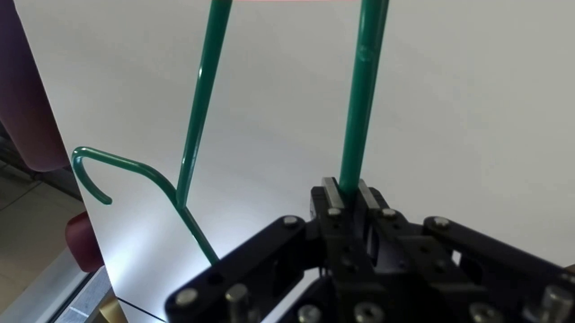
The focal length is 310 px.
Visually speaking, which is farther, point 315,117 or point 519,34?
point 315,117

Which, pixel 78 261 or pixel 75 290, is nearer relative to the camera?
pixel 78 261

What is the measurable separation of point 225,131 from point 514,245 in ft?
1.26

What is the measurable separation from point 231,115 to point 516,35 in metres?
0.29

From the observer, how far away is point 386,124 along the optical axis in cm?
32.1

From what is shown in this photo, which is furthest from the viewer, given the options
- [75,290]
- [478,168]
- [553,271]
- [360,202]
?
[75,290]

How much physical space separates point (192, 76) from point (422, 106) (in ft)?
0.84

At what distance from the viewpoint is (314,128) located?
13.97 inches

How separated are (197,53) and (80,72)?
0.21 metres

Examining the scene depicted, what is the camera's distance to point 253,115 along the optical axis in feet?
1.22

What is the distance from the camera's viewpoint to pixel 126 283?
1.08 meters

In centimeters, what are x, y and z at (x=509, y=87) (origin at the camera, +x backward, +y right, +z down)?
(-25.8, 19.0, -6.2)

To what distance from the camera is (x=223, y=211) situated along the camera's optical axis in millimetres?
544

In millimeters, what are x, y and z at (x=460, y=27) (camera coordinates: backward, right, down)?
(-241, 139, -105)

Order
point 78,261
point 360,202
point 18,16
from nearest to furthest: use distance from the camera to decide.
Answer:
point 360,202 < point 18,16 < point 78,261

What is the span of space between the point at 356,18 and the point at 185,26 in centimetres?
17.7

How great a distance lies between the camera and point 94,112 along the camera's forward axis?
47.6 centimetres

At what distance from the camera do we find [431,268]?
0.289 ft

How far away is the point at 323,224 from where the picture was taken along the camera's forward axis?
0.12 meters

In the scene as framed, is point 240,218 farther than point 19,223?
No

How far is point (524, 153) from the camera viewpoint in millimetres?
292

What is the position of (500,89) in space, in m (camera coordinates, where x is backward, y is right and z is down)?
(-0.262, 0.185, -0.061)

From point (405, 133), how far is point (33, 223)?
2.93 meters
